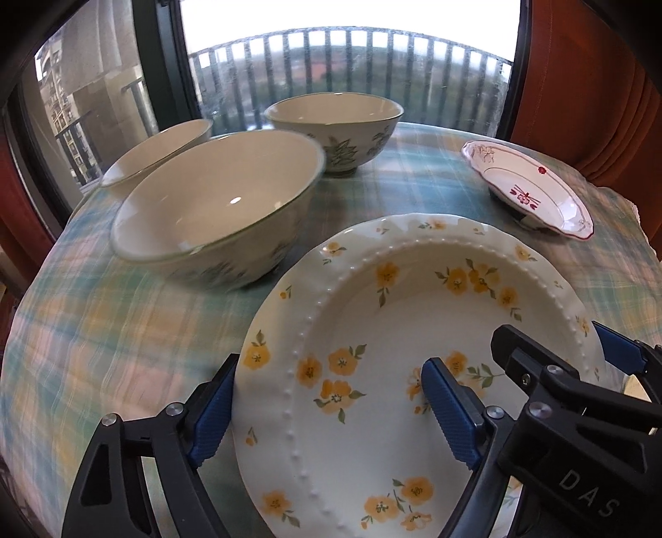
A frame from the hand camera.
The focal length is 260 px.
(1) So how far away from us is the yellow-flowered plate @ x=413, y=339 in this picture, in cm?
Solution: 12.8 cm
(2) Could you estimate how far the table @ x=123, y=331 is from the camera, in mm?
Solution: 138 mm
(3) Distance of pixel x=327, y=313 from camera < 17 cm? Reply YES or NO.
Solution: YES
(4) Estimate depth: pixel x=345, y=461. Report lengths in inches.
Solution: 3.6 in
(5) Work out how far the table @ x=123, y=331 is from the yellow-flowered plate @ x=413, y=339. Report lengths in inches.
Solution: 7.7 in
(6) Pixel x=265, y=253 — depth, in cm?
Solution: 10.9 cm
